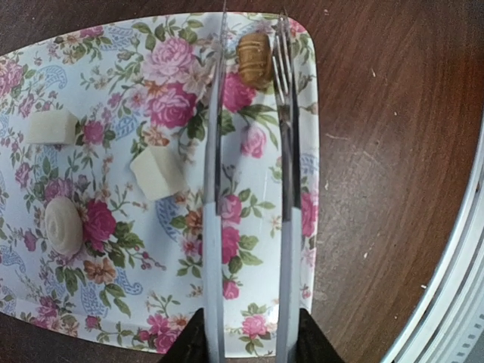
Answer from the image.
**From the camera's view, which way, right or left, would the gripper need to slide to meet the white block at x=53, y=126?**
left

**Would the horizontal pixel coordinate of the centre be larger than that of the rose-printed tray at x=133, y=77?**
yes

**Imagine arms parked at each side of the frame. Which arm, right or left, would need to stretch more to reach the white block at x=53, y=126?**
right

